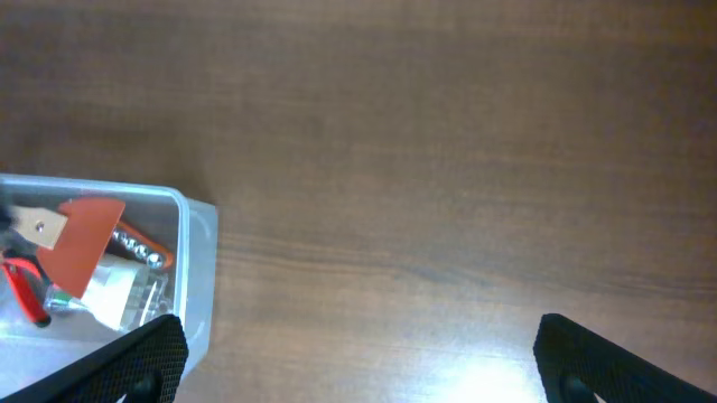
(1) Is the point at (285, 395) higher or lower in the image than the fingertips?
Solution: lower
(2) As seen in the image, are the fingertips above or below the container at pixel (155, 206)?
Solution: below
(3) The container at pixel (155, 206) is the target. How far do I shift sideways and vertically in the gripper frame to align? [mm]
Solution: left by 221, down by 100
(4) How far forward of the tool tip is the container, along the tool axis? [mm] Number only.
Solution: 285
